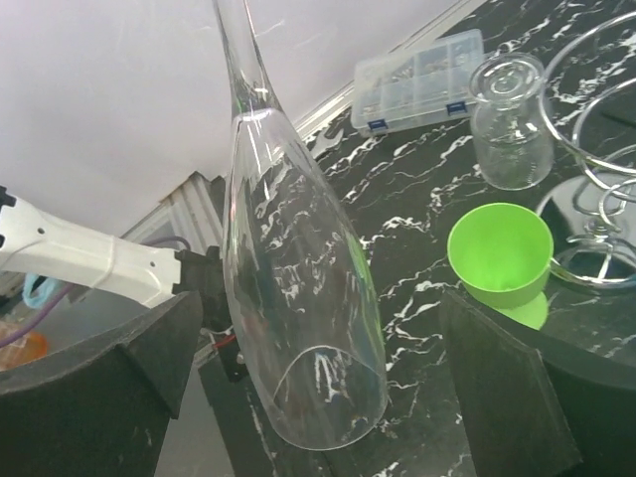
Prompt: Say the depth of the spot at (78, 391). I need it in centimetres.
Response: around 8 cm

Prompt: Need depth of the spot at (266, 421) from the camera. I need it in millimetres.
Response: around 557 mm

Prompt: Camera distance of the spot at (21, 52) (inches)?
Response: around 23 in

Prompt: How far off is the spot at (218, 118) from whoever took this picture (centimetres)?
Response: around 78 cm

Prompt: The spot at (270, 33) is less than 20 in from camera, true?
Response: nope

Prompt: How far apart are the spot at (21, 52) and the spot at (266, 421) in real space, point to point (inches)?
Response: around 23 in

